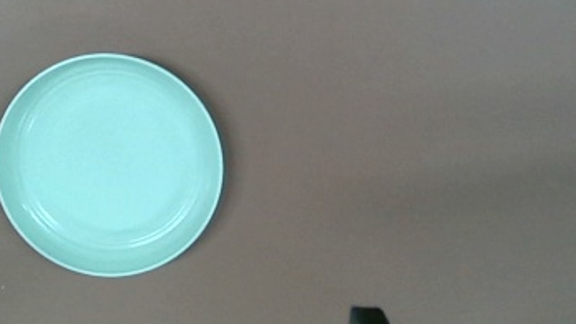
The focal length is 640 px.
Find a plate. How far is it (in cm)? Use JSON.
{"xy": [107, 147], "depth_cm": 57.3}
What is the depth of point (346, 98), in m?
0.567
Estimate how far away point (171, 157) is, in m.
0.573
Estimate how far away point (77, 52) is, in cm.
56.6
